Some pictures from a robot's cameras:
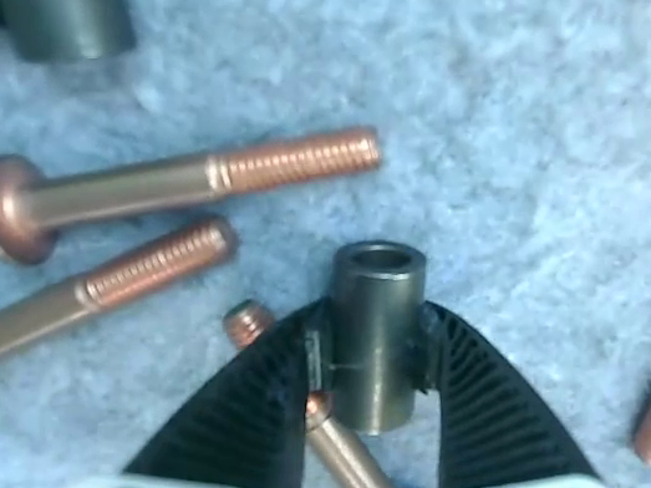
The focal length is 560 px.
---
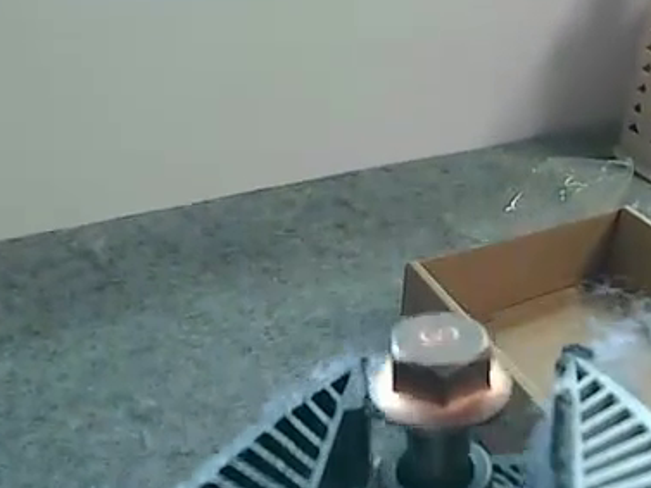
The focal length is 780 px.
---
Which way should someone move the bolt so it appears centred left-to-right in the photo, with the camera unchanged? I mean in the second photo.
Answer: left
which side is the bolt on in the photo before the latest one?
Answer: left
